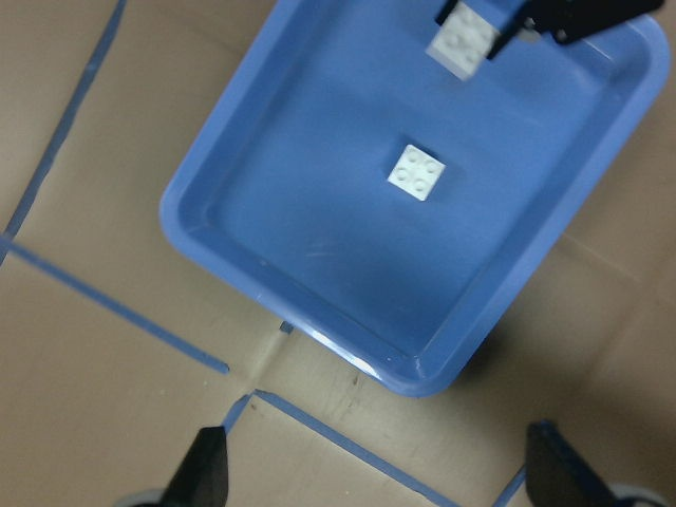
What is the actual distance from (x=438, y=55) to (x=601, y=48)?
0.458ft

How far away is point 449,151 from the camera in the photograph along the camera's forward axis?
41.0 cm

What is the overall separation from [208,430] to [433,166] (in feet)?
1.030

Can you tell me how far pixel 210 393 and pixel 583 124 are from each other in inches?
15.60

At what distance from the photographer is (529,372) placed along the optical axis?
42.7 cm

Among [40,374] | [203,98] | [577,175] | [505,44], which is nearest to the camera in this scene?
[505,44]

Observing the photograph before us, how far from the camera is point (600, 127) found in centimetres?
38.7

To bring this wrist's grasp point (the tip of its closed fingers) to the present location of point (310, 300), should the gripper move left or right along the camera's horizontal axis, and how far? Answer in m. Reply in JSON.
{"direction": "left", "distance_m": 0.039}

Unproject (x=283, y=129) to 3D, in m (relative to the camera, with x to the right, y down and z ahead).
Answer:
(-0.049, -0.103, 0.406)

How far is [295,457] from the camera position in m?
0.444

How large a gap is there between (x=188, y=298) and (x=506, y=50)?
1.125 feet

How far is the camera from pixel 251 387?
43.9 cm

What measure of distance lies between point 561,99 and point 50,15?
43.7 centimetres

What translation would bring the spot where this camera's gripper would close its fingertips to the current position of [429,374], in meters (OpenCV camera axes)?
(0.059, 0.041, 0.241)

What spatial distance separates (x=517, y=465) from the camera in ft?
1.429

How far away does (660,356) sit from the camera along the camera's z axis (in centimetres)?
42.0

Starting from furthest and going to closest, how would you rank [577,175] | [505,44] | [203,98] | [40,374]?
[40,374] > [203,98] > [577,175] > [505,44]

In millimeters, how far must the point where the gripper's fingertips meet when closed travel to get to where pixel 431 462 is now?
314

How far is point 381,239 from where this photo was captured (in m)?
0.420

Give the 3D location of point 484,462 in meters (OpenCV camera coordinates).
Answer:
(0.127, 0.187, 0.437)

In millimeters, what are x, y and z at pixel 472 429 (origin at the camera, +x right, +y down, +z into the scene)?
(116, 157, 434)

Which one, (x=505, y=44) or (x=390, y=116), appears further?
(x=390, y=116)

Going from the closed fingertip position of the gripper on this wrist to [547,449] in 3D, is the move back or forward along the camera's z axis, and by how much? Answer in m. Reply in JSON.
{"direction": "back", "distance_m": 0.030}

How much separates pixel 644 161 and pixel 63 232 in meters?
0.502

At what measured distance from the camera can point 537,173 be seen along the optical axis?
0.408 metres

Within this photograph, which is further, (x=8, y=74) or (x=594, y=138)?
(x=8, y=74)

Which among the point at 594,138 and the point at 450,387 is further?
the point at 450,387
